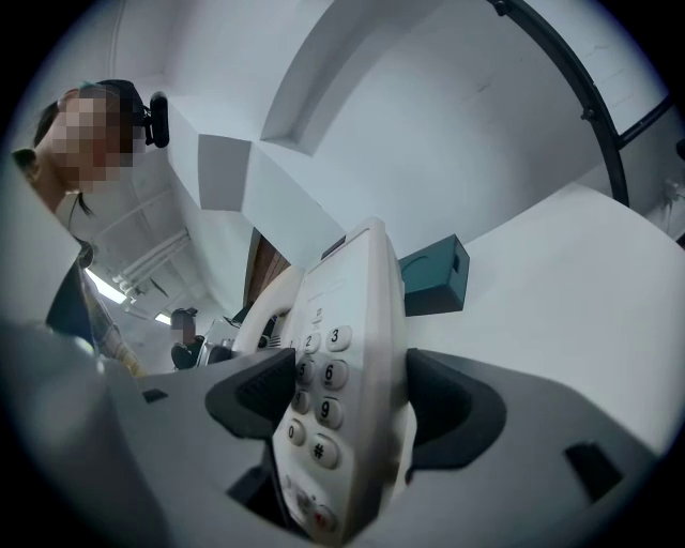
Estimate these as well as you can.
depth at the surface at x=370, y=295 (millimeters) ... 90
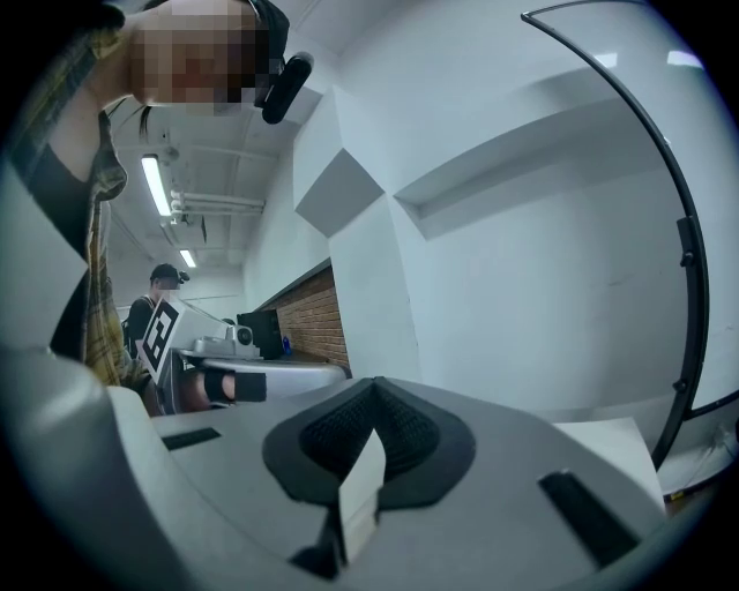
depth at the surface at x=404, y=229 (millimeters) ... 544
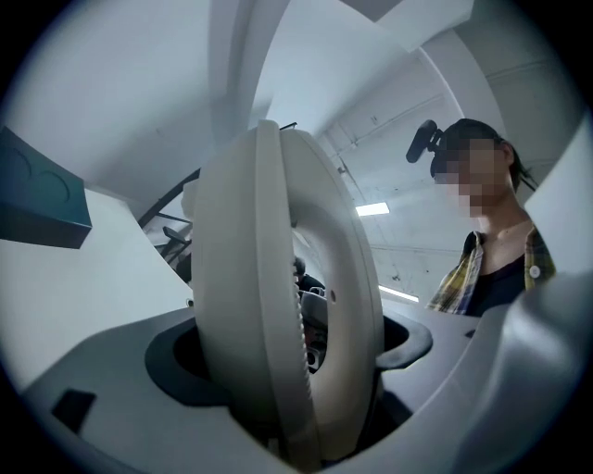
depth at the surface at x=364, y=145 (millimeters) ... 1510
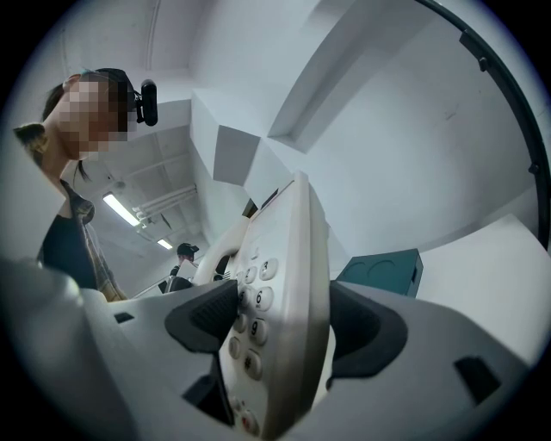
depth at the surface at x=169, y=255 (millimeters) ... 3450
